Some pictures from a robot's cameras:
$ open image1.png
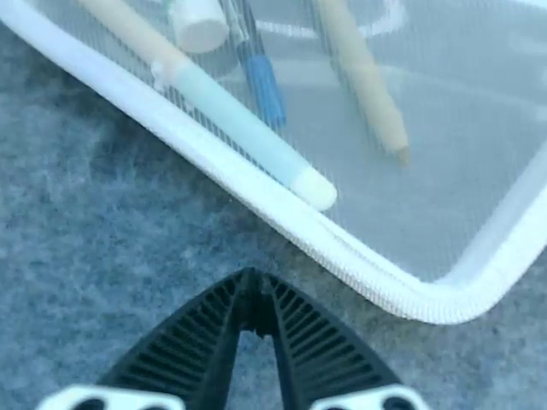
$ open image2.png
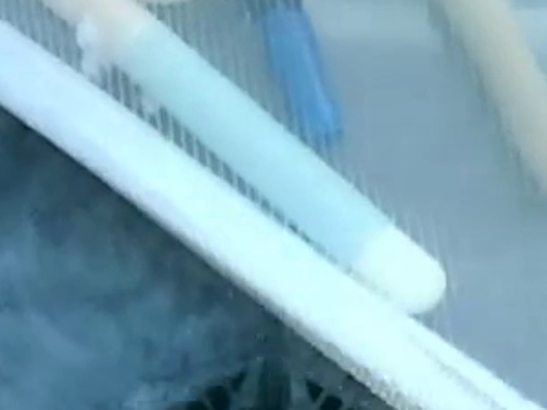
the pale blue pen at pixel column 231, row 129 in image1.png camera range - 14.8 cm
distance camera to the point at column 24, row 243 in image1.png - 14.4 cm
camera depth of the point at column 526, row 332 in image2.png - 14.3 cm
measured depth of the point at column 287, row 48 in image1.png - 15.3 cm
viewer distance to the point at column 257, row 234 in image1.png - 14.1 cm
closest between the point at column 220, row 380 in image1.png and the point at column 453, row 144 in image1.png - the point at column 220, row 380 in image1.png
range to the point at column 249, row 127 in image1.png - 14.8 cm
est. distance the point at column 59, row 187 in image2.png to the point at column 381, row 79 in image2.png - 6.5 cm
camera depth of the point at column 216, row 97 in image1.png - 15.0 cm
